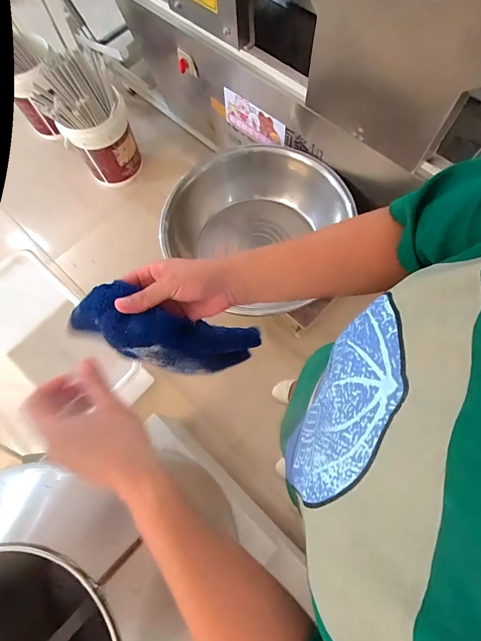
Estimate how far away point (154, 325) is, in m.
0.383
